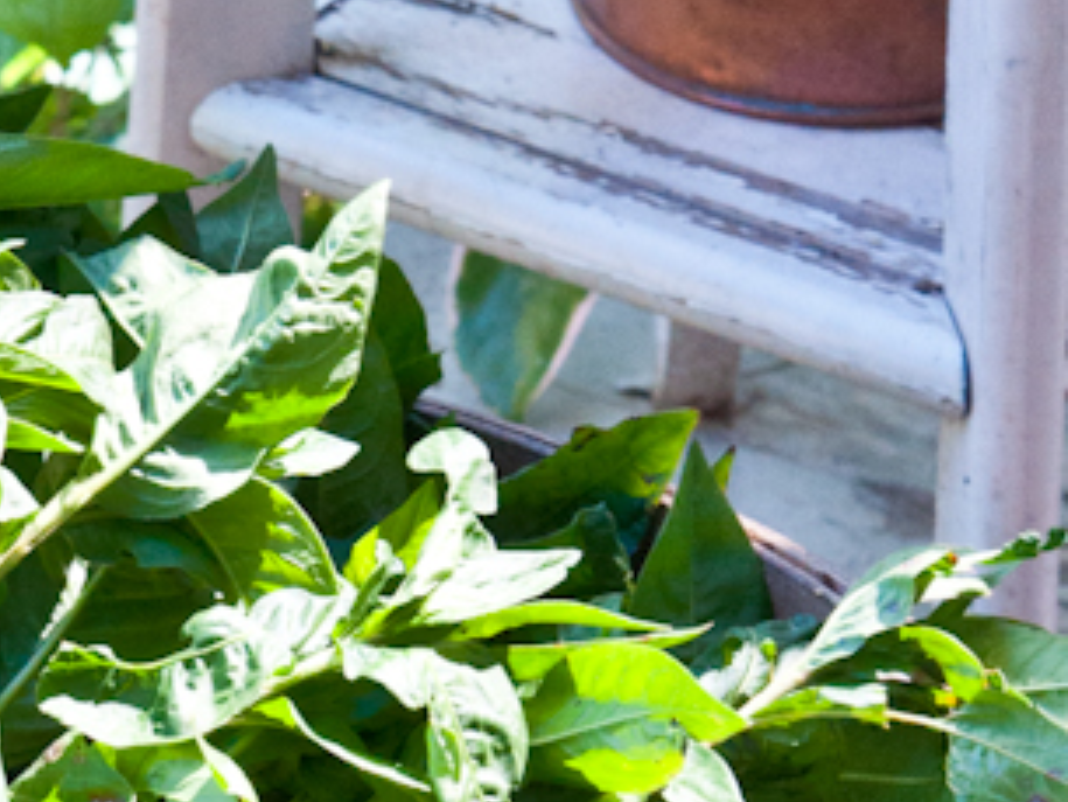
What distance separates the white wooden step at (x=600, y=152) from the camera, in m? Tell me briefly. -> The white wooden step at (x=600, y=152) lies at roughly 1.61 metres from the camera.
